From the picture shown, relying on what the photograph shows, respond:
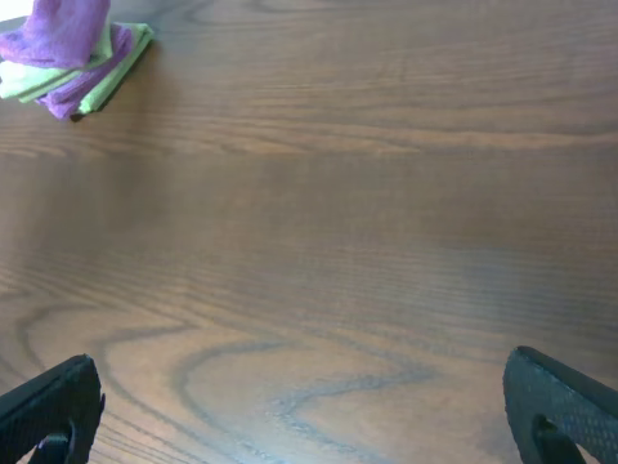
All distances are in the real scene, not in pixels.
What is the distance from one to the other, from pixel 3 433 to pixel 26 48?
602 millimetres

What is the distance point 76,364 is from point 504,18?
45.1 cm

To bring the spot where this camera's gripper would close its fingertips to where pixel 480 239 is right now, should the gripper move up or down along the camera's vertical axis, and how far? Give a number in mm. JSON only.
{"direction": "up", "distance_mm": 29}

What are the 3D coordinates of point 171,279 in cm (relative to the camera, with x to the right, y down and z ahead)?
(-12.7, 4.4, 38.3)

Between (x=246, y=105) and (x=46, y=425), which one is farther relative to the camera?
(x=246, y=105)

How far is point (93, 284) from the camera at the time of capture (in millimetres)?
411

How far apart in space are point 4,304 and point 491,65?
0.55 metres

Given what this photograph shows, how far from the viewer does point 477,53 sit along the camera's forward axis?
38.9cm

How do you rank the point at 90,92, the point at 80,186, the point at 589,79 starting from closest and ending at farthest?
1. the point at 589,79
2. the point at 80,186
3. the point at 90,92

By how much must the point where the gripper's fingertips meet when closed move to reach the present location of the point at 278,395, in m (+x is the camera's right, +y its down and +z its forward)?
(-0.018, 0.084, 0.208)

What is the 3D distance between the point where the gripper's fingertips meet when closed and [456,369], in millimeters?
212

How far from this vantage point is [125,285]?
398 millimetres

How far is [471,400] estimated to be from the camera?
0.26 metres

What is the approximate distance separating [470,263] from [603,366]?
96 millimetres

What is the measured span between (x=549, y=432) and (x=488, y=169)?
0.28 metres

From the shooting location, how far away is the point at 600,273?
273mm

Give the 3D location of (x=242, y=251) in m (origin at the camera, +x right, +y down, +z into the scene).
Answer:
(-0.059, 0.018, 0.371)

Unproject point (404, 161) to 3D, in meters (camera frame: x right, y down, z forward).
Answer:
(0.081, -0.060, 0.359)

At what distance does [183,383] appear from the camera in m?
0.33

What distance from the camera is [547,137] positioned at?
32.8 cm

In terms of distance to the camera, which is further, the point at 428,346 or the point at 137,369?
the point at 137,369

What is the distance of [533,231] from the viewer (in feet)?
0.98

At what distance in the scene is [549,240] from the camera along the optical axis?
293mm

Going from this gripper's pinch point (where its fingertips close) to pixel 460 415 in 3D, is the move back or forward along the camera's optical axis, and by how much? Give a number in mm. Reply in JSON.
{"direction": "forward", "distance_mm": 167}

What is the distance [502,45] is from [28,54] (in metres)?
0.55

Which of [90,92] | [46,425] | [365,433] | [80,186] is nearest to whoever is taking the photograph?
[46,425]
